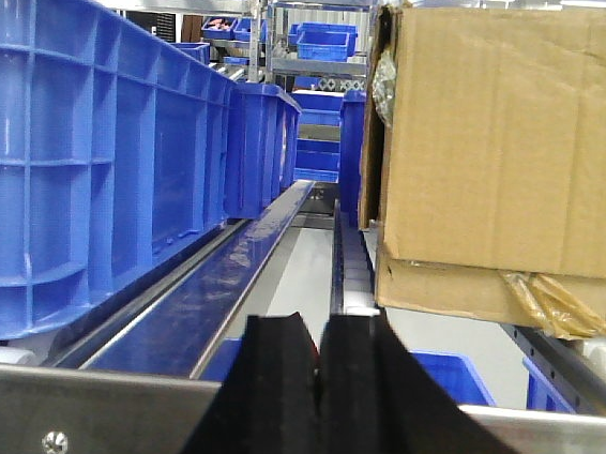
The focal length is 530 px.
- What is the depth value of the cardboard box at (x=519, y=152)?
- Roughly 31.2 cm
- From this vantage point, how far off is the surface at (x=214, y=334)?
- Roughly 31.8 cm
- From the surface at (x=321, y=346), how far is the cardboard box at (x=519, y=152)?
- Roughly 25.6 cm
